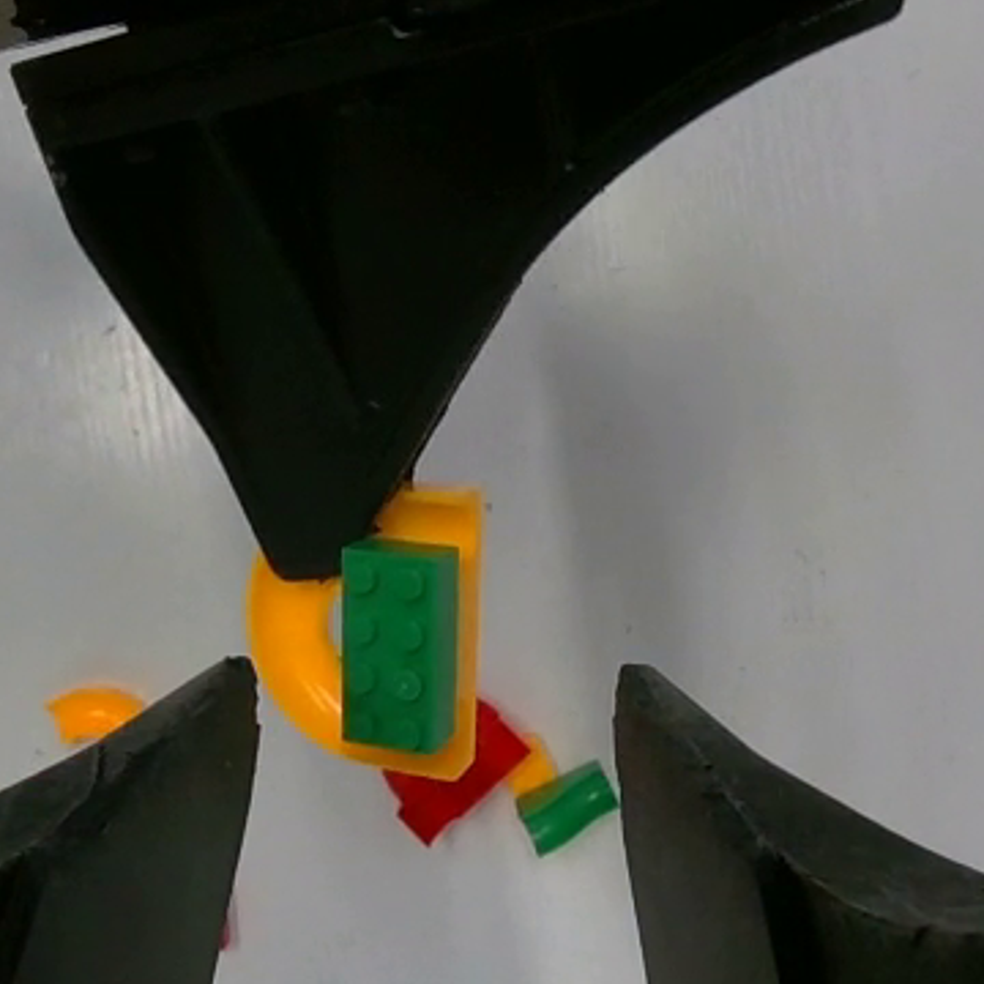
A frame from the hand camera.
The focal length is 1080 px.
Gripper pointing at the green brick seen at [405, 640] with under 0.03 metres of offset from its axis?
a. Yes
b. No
a
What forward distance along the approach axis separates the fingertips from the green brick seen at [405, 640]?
0.014 metres
